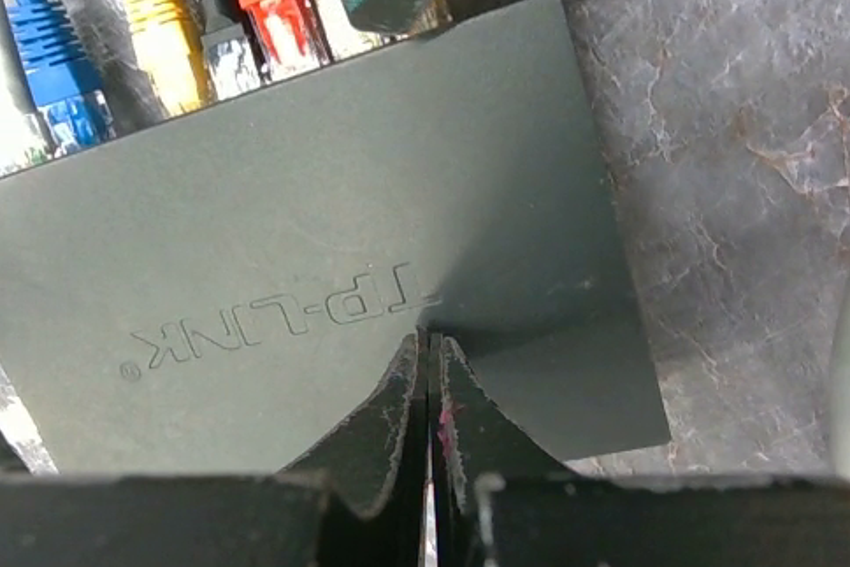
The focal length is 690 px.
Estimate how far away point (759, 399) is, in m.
0.172
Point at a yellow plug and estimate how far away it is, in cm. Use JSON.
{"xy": [164, 32], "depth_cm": 15.1}
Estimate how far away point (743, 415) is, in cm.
17.4
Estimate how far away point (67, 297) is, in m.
0.165
